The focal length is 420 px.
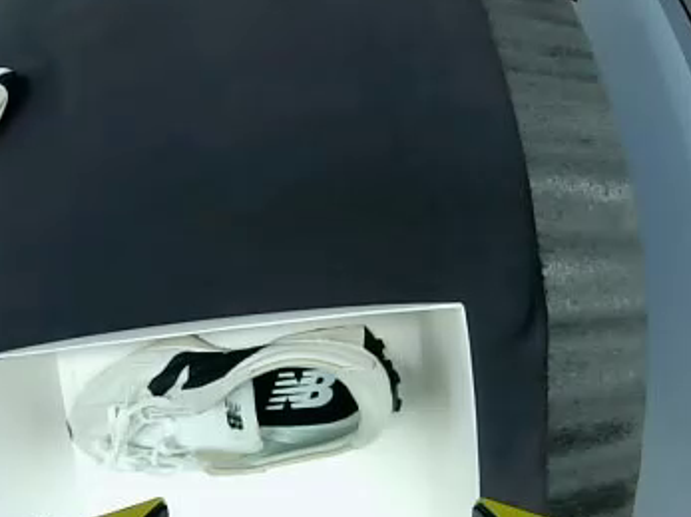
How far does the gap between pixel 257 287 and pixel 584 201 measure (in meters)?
0.317

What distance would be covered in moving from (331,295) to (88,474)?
0.320 meters

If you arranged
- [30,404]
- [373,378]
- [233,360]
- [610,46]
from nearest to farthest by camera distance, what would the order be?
[373,378], [233,360], [30,404], [610,46]

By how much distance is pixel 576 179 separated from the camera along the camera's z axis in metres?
0.362

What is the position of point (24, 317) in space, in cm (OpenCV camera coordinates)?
(-35.3, 4.5, 36.5)

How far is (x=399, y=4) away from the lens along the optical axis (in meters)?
0.388

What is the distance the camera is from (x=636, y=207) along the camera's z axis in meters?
0.358

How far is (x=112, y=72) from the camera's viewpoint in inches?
15.43

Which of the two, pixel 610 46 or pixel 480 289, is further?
pixel 610 46

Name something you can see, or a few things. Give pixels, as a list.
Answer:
- white box [437,460]

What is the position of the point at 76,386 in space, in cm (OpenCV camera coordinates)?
(-27.5, 11.9, 35.2)

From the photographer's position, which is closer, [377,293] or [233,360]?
[233,360]

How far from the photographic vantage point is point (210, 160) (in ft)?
1.225

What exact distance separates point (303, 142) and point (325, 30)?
13.1 centimetres

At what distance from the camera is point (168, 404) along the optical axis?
0.896 ft

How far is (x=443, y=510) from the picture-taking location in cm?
27.9

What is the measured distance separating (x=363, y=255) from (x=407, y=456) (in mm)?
179

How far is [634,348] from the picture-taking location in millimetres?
343
